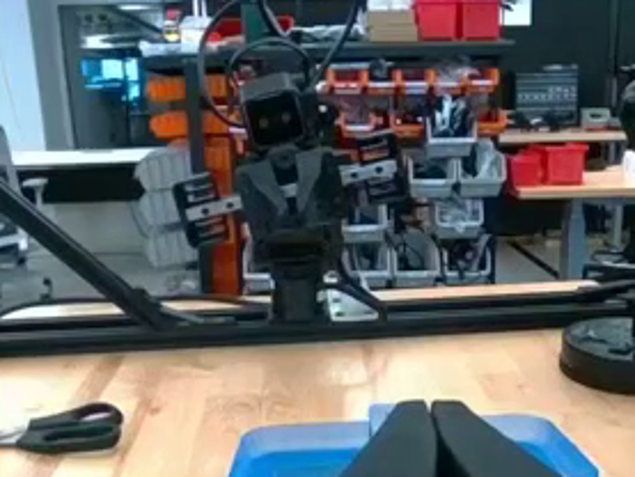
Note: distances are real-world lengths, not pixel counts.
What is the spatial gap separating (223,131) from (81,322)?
174.8 centimetres

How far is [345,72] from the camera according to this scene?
2223 mm

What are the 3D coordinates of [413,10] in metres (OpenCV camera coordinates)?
(0.281, -0.654, 2.194)

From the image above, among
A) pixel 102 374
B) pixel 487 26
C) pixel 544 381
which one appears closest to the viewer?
pixel 544 381

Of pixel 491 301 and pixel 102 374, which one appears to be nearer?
pixel 102 374

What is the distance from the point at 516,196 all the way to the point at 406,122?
0.406 meters

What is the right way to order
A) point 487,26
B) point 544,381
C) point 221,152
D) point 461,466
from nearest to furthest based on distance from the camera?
1. point 461,466
2. point 544,381
3. point 487,26
4. point 221,152

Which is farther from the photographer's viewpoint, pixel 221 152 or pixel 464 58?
pixel 221 152

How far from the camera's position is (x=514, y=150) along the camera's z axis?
97.34 inches

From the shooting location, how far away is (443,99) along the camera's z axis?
219.6cm

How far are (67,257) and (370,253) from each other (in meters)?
1.581

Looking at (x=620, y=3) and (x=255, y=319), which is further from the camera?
(x=620, y=3)

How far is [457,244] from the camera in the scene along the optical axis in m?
2.283

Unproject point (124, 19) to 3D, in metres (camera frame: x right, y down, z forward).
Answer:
(-1.184, -1.343, 4.781)

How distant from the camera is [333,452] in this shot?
1.594ft

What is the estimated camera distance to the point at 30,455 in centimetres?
53.1

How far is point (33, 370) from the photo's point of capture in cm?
70.0

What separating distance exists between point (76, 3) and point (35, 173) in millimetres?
1548

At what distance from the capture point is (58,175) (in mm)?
3719

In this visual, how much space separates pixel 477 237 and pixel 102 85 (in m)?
3.272

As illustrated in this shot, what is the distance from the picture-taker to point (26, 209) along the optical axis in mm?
723

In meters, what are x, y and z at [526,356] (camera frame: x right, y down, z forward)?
(0.194, 0.110, 0.676)

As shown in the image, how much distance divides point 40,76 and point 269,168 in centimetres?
461.9
